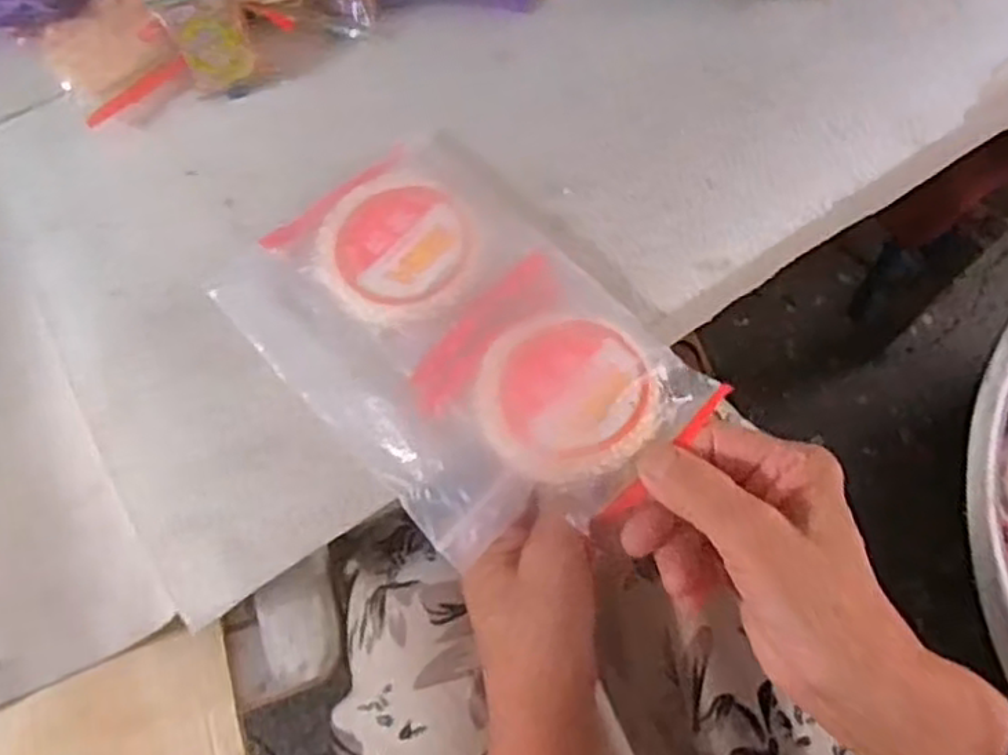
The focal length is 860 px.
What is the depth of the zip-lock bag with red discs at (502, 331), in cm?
38.6
